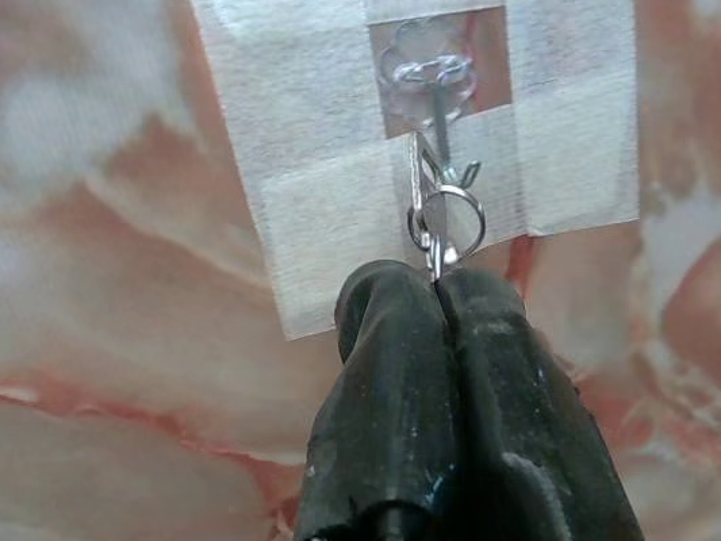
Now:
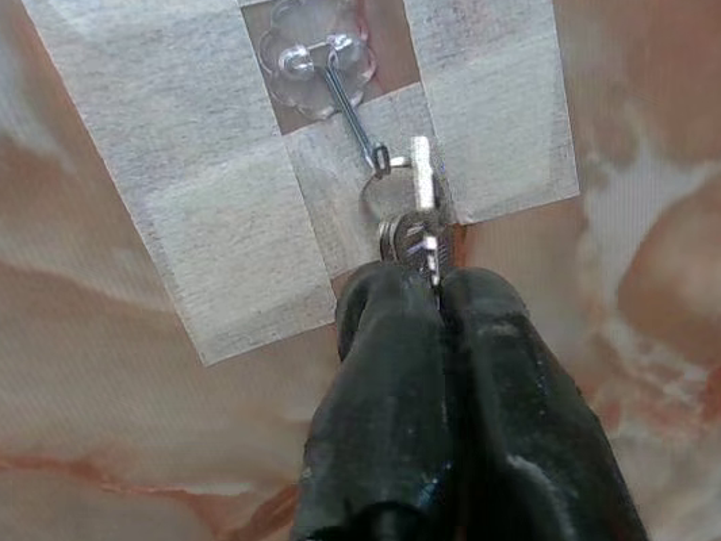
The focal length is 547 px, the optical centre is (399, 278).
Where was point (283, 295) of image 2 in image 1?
hidden
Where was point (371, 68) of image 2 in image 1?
[471, 87]
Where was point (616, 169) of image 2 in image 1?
[674, 199]
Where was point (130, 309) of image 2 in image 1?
[232, 280]
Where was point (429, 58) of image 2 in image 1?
[522, 84]
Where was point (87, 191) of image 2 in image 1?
[214, 171]
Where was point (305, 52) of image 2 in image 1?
[418, 68]
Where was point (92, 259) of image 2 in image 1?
[208, 232]
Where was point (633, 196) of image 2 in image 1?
[686, 226]
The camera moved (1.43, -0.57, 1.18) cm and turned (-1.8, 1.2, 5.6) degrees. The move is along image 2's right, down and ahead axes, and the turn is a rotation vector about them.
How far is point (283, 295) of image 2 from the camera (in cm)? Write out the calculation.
In image 1: hidden, so can't triangulate
Estimated depth ≈ 11.9 cm
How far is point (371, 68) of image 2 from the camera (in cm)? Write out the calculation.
In image 1: (471, 87)
Lens distortion: small
Corrected for the turn = (471, 87) rotated by (1.8, -1.2, -5.6) degrees = (440, 62)
Shift in x = 440 - 371 = 69 px
Pixels from centre = 440 - 399 = 41 px
Depth = (focal length * move right - pixels from centre * move ahead) / shift = (547 * 1.43 - 41 * 1.18) / 69 = (782.21 - 48.38) / 69 = 733.83 / 69 = 10.6 cm
